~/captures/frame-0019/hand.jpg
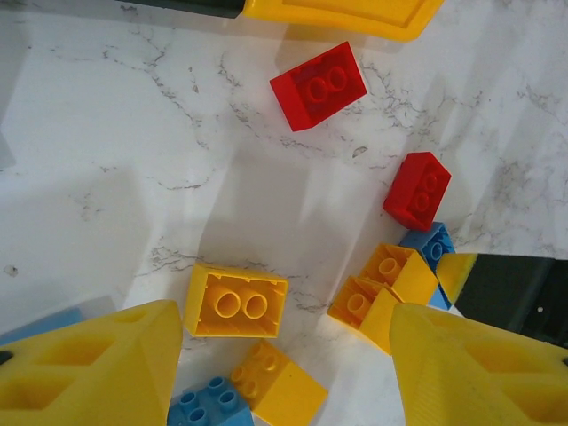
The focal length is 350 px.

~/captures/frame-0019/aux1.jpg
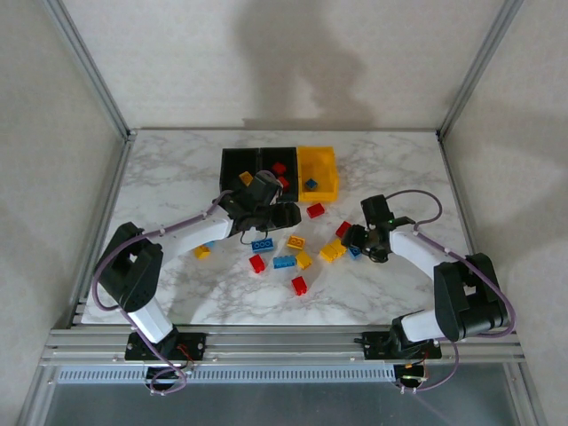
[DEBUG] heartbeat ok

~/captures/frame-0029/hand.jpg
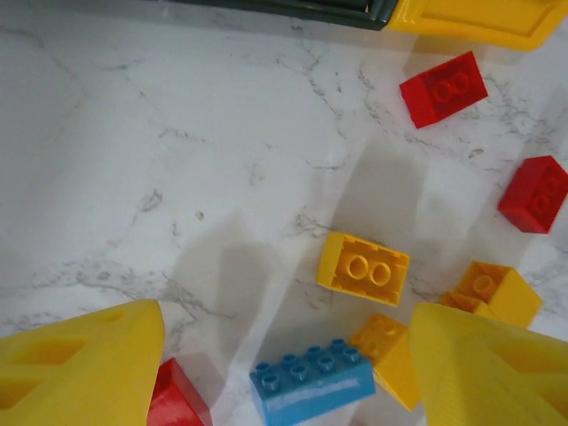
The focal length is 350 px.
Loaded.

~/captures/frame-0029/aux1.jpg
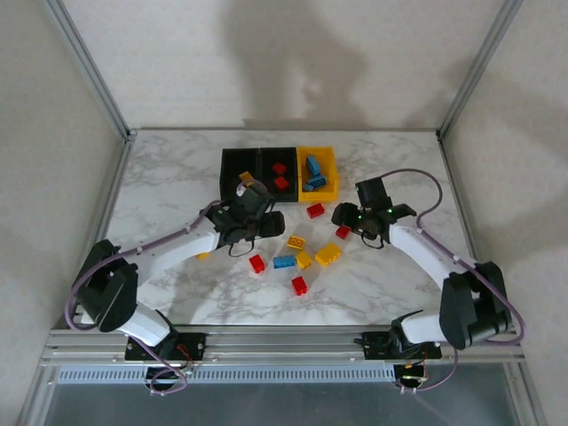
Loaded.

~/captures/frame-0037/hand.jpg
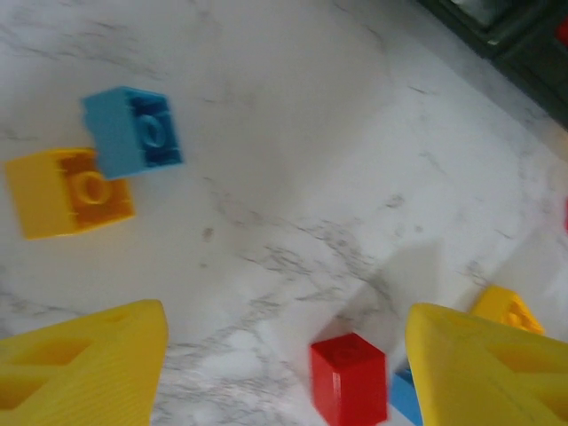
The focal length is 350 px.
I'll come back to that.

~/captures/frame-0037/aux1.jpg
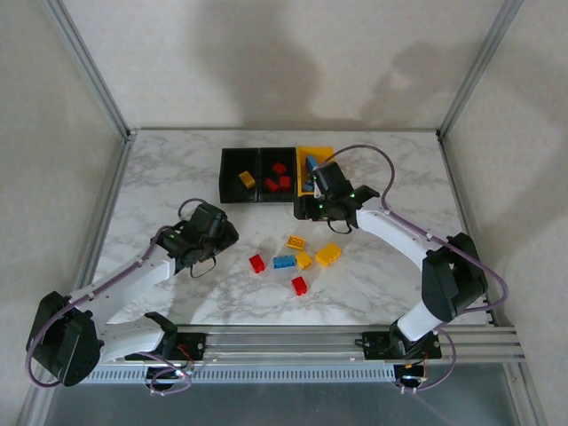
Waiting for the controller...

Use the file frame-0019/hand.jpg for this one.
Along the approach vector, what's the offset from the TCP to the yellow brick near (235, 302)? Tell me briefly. Close to 62mm.
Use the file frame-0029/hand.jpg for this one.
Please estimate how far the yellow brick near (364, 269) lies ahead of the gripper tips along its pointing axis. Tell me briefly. 90mm along the approach axis.
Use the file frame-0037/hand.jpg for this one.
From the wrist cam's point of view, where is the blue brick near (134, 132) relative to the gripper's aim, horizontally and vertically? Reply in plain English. 57mm to the left and 35mm up in the end effector's frame.
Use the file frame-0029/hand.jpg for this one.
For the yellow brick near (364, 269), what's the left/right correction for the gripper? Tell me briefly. 44mm to the right, roughly.
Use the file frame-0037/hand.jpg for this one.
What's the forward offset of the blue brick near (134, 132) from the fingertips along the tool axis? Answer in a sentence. That'd be 57mm.
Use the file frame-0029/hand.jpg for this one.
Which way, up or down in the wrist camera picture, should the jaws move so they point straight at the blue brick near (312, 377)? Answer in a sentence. The gripper should go down.
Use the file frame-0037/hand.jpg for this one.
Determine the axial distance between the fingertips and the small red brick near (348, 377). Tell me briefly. 43mm in the pointing direction.
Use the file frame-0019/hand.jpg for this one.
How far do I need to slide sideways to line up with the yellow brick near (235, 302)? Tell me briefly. 26mm to the left or so.
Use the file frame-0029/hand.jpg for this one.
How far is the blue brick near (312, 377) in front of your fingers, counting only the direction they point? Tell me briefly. Around 48mm to go.
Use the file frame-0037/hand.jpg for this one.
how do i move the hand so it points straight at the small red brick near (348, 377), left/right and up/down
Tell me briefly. 31mm to the right and 87mm down.
